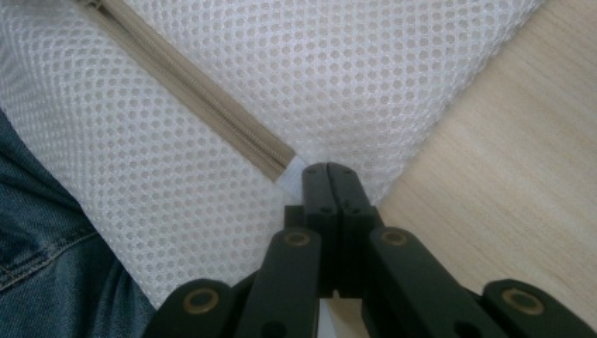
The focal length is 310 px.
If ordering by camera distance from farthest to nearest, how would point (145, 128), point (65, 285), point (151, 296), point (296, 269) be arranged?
point (65, 285) > point (145, 128) > point (151, 296) > point (296, 269)

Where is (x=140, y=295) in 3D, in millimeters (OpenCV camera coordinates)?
(-99, 79, 190)

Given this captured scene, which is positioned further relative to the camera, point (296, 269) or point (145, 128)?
point (145, 128)

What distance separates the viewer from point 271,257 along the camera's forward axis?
62 millimetres

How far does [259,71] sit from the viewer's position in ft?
0.37

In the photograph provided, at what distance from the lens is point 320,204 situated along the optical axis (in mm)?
72

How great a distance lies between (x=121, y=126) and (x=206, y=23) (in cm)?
5.1

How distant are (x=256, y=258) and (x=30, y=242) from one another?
0.19 metres

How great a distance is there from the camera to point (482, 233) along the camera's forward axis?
107 mm

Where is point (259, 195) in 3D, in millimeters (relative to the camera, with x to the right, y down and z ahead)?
(-12, 8, 95)

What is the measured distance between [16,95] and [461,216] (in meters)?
0.19

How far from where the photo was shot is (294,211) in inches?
3.23

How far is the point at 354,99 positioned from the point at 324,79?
0.01 metres

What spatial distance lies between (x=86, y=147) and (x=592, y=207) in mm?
183

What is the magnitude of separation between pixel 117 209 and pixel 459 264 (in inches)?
4.83

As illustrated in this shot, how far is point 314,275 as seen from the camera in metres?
0.06

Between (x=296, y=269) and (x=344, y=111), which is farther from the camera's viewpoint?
(x=344, y=111)

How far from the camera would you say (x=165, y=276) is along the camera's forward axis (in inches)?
3.70

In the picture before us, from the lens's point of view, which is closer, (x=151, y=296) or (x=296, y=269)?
(x=296, y=269)

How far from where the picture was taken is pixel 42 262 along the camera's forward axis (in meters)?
0.19

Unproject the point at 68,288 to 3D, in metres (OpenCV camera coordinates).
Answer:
(-0.143, 0.074, 0.189)

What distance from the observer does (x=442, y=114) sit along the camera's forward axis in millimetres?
109

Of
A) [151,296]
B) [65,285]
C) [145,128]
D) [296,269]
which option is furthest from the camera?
[65,285]
